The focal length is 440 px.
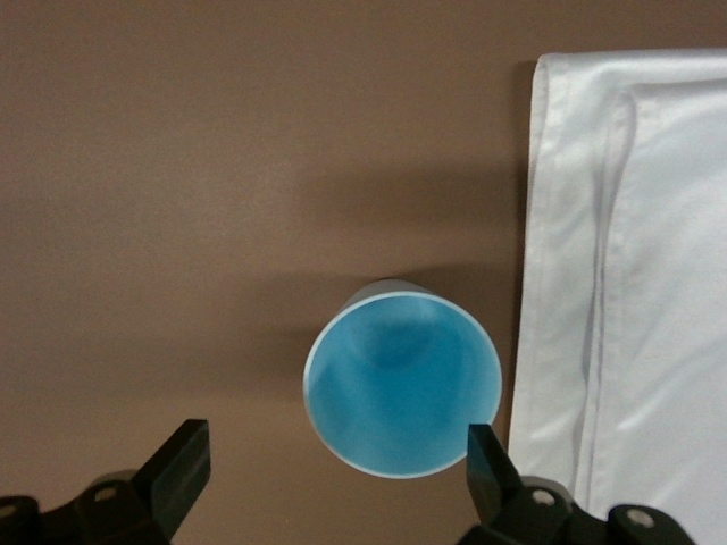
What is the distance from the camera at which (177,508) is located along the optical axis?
0.126 m

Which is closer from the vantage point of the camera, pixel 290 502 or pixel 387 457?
pixel 387 457

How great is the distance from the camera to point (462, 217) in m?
0.239

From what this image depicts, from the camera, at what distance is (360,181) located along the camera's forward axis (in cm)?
23.6

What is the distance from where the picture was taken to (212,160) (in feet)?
0.766

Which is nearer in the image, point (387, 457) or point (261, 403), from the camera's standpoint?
point (387, 457)

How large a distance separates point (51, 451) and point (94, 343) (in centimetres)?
7.4

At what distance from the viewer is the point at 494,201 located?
238mm

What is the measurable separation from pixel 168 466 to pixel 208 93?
185mm

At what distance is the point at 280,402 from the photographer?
0.841 ft

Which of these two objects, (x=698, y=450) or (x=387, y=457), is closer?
(x=387, y=457)

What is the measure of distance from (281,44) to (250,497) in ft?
0.848

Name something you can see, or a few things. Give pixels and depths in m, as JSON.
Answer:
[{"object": "blue cup", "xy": [404, 384], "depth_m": 0.241}, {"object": "cloth", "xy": [636, 295], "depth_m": 0.244}]

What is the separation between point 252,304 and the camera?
0.809 ft

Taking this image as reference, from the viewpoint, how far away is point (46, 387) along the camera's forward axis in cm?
25.3

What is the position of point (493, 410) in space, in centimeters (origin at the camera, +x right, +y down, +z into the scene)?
(5.0, 5.3, 17.3)

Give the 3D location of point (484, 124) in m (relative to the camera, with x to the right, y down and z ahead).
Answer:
(0.062, -0.081, 0.231)

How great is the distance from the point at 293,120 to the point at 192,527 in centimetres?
25.0
